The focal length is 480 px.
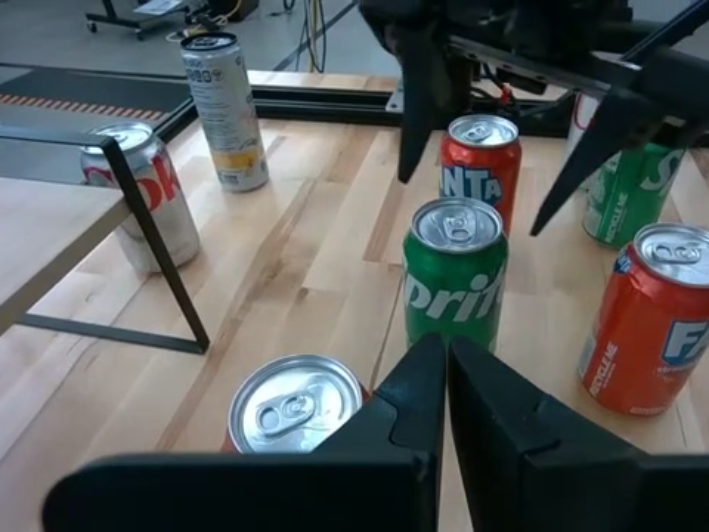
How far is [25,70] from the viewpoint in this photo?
3.358 m

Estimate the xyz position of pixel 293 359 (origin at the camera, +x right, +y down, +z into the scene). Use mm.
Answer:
(-27, 42, 218)

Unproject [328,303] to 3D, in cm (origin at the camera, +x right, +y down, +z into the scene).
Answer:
(-2.1, 3.2, 41.2)

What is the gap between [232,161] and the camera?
1.739 feet

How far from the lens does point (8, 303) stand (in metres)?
0.227

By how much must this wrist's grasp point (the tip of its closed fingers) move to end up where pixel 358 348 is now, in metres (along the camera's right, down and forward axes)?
(-0.017, 0.043, 0.264)

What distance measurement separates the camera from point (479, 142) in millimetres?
362

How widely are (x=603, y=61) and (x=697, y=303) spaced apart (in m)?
0.135

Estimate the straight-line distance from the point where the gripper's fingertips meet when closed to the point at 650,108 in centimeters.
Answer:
17.7

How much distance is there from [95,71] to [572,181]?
3.721 m

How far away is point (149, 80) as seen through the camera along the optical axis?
10.339ft

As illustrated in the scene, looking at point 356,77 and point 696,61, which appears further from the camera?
point 356,77

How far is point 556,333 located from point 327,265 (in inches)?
8.25

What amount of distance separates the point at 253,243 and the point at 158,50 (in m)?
3.570

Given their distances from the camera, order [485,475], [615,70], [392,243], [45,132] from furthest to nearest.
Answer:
[392,243], [45,132], [615,70], [485,475]

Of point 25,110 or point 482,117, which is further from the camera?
point 25,110

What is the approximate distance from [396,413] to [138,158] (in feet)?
1.255

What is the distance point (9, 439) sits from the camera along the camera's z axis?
0.341 metres

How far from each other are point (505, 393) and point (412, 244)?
211 mm

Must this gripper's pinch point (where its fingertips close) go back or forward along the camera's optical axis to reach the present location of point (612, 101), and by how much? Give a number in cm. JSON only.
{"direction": "forward", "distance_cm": 10.5}

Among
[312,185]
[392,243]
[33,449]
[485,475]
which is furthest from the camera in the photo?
[312,185]

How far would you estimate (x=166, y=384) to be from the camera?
0.362m

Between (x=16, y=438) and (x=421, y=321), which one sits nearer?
(x=421, y=321)

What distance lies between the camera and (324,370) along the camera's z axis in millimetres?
212

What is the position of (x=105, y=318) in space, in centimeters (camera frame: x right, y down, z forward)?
(-20.7, 4.4, 42.0)

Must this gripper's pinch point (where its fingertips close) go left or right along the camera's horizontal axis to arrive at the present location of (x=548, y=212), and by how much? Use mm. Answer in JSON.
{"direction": "right", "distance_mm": 81}

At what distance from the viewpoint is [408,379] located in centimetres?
7.9
